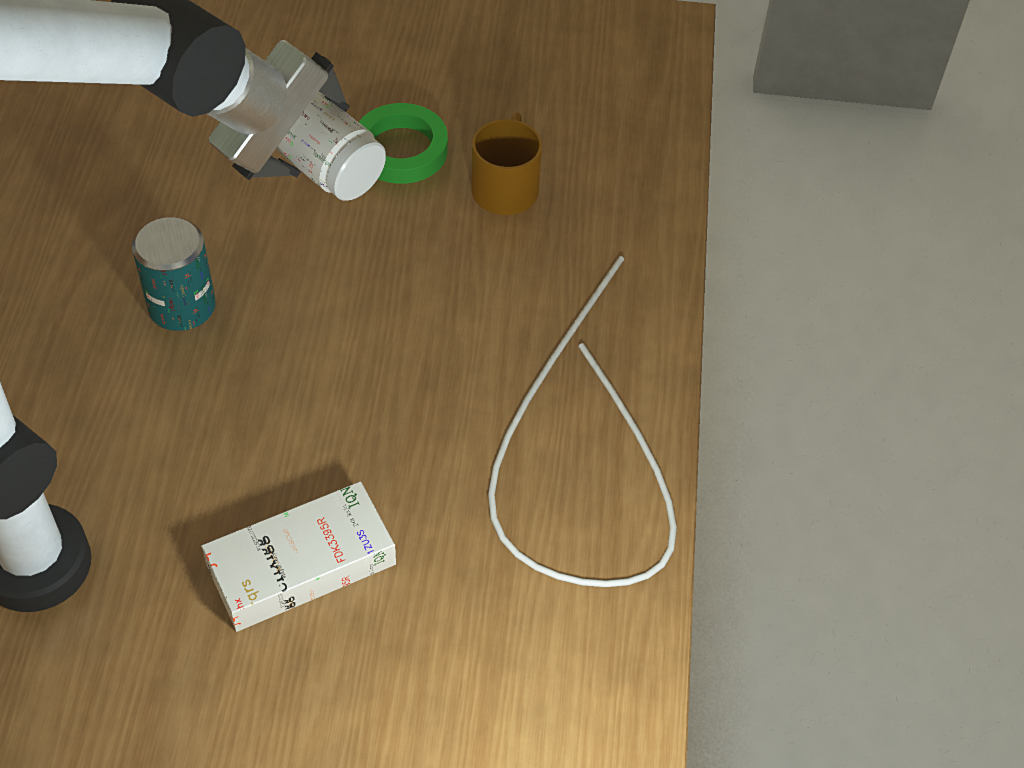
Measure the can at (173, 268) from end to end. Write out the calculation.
Real size ≈ 12.5 cm
Opposite edges: (161, 218), (189, 329)
Size in pixels = √((189 − 161)² + (329 − 218)²) = 114 px
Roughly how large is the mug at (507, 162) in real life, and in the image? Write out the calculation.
Real size ≈ 11.0 cm
Opposite edges: (507, 119), (507, 214)
Size in pixels = 214 − 119 = 95 px
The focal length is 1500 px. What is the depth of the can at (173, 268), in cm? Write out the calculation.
Depth = focal length × real size ÷ size in pixels = 1500 × 12.5 ÷ 114 = 164.5 cm
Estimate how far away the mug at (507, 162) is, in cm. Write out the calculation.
Depth = focal length × real size ÷ size in pixels = 1500 × 11.0 ÷ 95 = 173.7 cm
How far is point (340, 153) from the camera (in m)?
1.414
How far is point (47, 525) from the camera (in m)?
1.392
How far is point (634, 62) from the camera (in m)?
1.922
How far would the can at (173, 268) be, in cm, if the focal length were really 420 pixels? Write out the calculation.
Depth = focal length × real size ÷ size in pixels = 420 × 12.5 ÷ 114 = 46.1 cm
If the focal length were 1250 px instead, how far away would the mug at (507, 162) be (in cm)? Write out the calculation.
Depth = focal length × real size ÷ size in pixels = 1250 × 11.0 ÷ 95 = 144.7 cm
